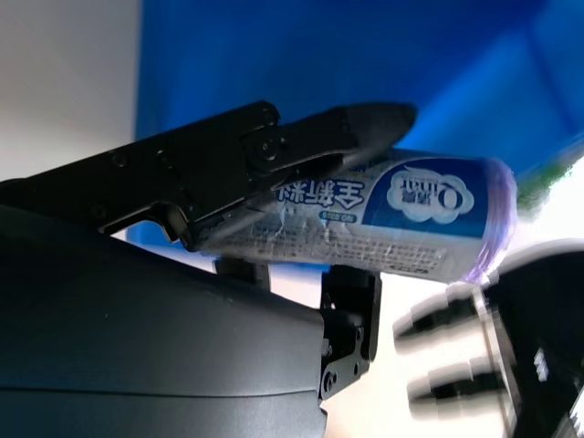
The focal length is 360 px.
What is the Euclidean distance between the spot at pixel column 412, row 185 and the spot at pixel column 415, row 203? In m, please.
0.005 m
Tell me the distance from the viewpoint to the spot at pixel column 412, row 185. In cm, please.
9.8 cm
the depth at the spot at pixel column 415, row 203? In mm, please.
97 mm
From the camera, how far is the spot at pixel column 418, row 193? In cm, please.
9.7 cm
